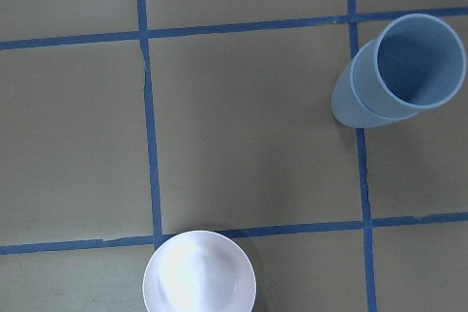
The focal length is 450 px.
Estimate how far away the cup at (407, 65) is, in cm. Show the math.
Real span: about 13.0 cm
Opposite edges: (333, 94), (462, 45)
Apparent span = sqrt((462 - 333)^2 + (94 - 45)^2) = 138 px
Depth = focal length * real span / apparent span = 450 * 13.0 / 138 = 42.4 cm
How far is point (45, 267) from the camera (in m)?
0.52
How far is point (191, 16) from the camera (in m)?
0.52
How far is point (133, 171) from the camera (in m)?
0.52
